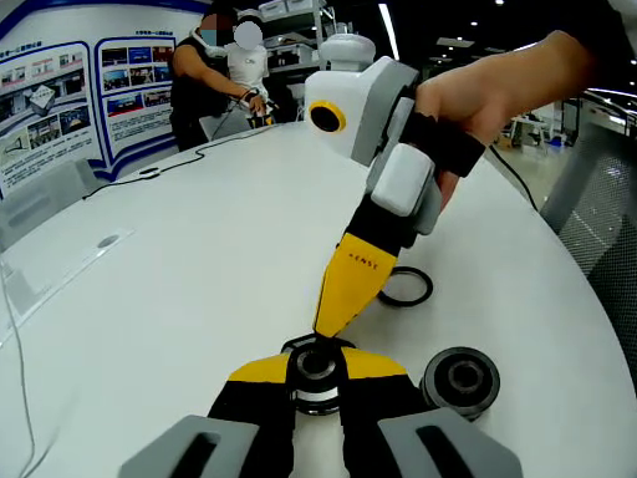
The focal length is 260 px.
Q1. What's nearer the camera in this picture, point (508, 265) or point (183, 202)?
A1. point (508, 265)

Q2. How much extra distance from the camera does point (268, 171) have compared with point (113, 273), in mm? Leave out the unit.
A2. 283

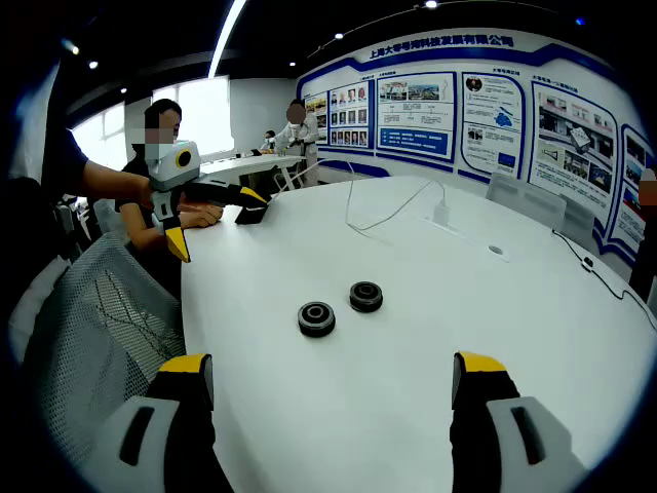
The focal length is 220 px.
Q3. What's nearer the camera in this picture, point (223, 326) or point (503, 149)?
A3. point (223, 326)

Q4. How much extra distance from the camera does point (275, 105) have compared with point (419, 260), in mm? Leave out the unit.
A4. 3088

